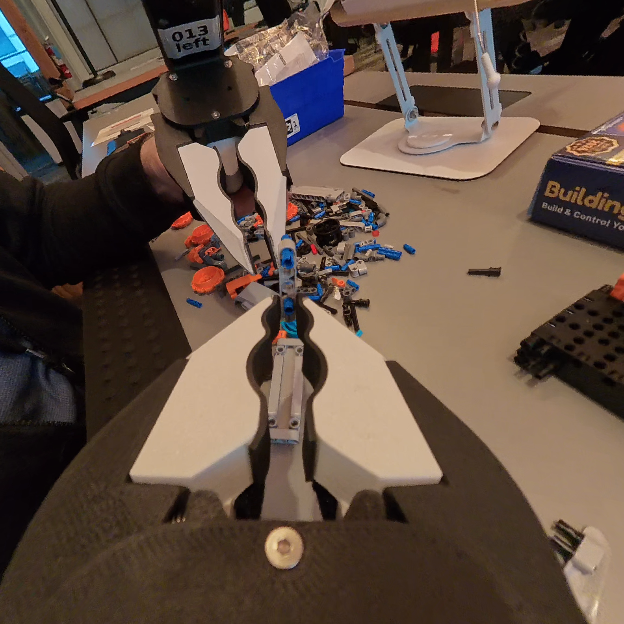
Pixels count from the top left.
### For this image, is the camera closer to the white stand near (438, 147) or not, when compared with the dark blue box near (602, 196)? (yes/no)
no

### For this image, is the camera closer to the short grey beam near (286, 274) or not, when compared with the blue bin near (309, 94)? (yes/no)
yes

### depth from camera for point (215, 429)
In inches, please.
Around 2.7 inches.

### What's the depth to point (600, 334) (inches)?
I'd estimate 7.9 inches.

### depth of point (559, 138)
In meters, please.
It's roughly 0.415 meters from the lens.

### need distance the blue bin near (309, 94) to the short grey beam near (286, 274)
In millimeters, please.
About 595 millimeters, straight-line.

